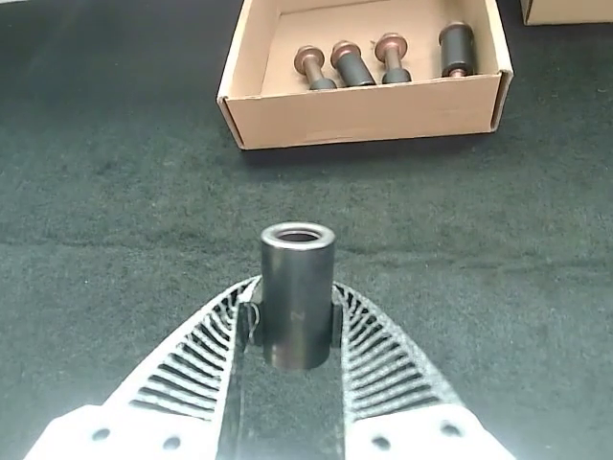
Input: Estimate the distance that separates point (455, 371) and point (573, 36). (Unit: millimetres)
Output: 230 mm
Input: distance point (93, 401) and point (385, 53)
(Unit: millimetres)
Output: 257 mm
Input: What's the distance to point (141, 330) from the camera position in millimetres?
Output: 220 mm
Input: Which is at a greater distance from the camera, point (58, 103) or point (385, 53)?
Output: point (58, 103)
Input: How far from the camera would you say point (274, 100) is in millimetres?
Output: 233 mm
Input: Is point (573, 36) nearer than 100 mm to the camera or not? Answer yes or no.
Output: no
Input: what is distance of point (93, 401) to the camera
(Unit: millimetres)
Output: 203 mm
